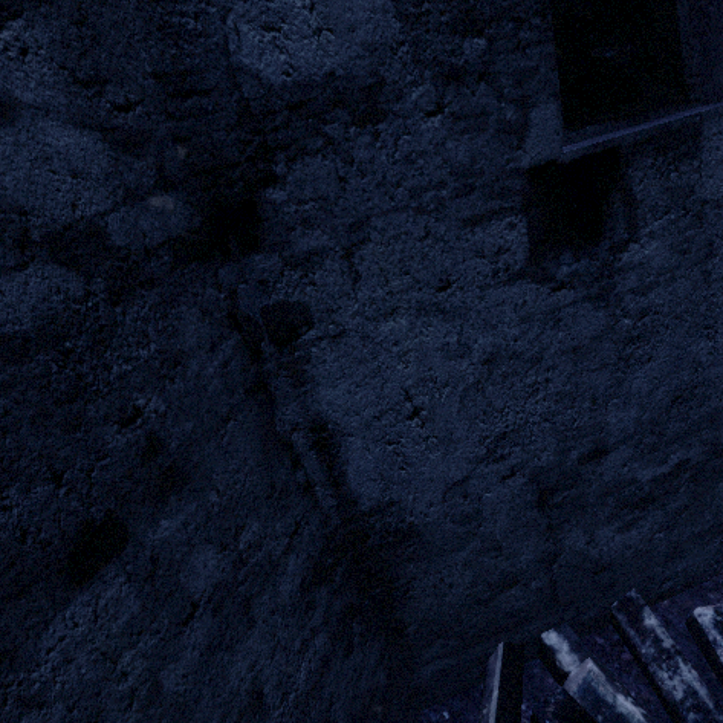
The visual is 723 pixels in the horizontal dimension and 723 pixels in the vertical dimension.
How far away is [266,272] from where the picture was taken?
78.9 inches

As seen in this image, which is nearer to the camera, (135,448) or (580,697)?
(135,448)

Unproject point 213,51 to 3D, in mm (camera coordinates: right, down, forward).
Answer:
(-531, -1117, 1729)

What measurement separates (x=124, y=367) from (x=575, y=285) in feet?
6.44

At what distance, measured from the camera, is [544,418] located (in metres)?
2.51

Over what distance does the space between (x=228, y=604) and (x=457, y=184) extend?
1.88 m

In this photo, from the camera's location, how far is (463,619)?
9.22ft

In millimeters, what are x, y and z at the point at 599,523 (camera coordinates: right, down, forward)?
(1367, 921, 2806)

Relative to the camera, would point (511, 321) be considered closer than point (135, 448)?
No

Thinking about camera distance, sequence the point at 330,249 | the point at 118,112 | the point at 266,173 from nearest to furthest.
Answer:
the point at 118,112 < the point at 266,173 < the point at 330,249

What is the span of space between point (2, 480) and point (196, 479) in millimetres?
612

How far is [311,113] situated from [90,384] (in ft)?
4.11

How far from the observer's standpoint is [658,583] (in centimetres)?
306

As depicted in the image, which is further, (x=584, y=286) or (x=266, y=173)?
(x=584, y=286)

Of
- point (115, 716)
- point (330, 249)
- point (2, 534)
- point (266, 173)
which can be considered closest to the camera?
point (2, 534)

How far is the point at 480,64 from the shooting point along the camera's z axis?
192 cm

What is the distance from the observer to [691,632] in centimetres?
286

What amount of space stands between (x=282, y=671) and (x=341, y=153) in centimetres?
211

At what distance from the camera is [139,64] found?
1.60 m

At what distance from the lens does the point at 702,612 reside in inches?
111

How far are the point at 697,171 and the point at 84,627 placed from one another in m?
2.99

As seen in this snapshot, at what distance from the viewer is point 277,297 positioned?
204cm

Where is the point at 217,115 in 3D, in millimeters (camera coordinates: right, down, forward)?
(-531, -916, 1795)
